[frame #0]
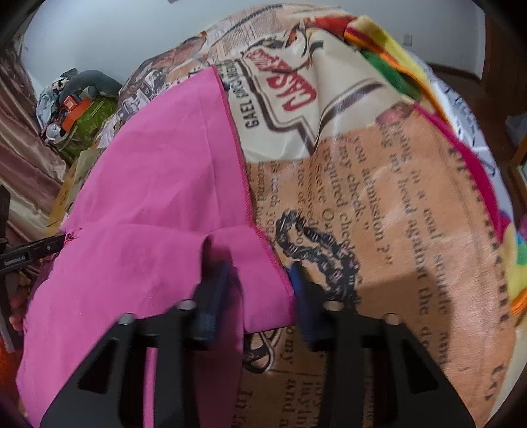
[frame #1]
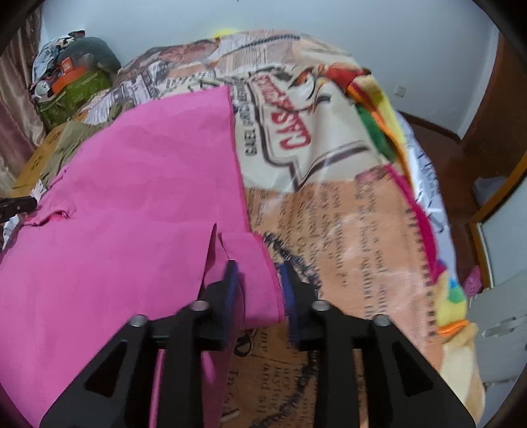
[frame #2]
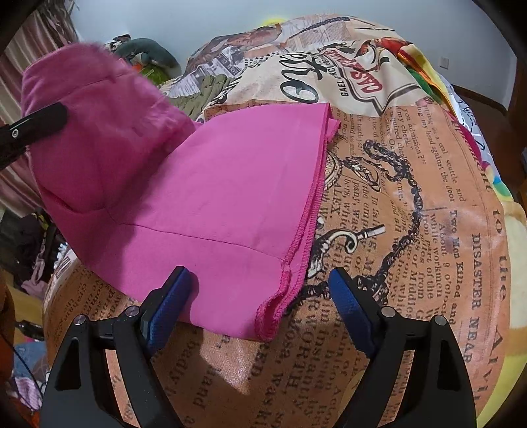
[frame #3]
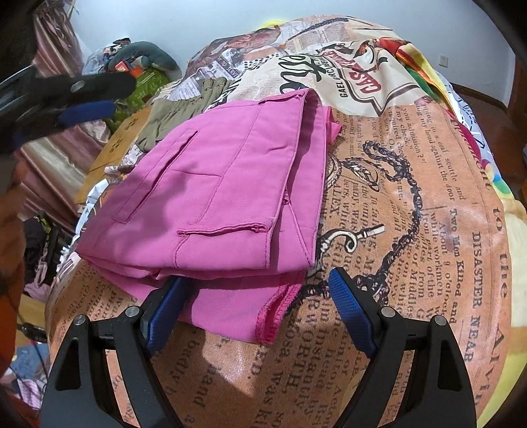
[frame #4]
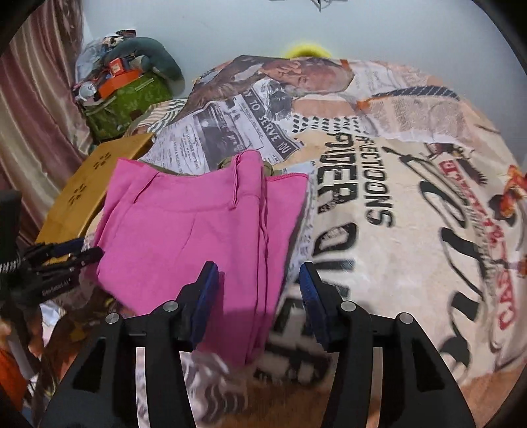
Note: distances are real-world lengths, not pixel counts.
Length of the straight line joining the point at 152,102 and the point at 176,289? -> 1426 mm
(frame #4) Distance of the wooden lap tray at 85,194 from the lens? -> 396 mm
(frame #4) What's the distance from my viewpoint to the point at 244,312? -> 109 mm
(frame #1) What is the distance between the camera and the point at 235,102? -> 230 mm
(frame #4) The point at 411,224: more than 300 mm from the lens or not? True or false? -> false
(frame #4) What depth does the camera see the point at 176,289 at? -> 139 mm
